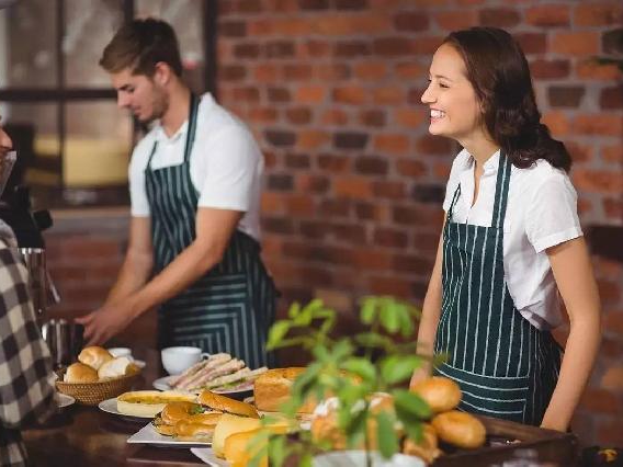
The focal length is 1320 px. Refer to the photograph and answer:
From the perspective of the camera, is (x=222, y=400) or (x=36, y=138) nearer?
(x=222, y=400)

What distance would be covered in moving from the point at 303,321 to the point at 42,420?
2.17 ft

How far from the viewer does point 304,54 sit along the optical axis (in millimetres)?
4848

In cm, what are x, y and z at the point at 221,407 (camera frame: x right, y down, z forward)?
(-17, 33, 254)

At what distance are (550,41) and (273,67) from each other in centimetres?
135

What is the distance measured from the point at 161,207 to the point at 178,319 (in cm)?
32

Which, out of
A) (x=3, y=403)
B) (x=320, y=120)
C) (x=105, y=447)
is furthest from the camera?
(x=320, y=120)

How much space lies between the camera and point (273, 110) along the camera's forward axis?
5016 mm

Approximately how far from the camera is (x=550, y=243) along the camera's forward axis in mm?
2549

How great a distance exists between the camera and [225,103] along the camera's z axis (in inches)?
204

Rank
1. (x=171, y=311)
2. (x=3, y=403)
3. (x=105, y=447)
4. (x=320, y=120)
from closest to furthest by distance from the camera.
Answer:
(x=3, y=403) → (x=105, y=447) → (x=171, y=311) → (x=320, y=120)

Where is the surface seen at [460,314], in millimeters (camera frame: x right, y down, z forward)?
(313, 170, 2787)

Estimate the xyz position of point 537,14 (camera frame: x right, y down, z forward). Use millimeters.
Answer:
(679, -656, 3963)

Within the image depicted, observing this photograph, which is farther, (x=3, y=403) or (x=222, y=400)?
(x=222, y=400)

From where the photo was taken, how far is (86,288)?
510 centimetres

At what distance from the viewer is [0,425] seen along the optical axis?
7.13 feet

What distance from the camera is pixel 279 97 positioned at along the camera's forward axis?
16.4ft

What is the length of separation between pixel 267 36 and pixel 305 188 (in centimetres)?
59

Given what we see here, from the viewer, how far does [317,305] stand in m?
1.78

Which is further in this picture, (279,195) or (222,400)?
(279,195)

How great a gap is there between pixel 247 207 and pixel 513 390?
1148mm

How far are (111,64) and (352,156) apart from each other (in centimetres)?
129

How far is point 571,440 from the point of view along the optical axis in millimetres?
2018
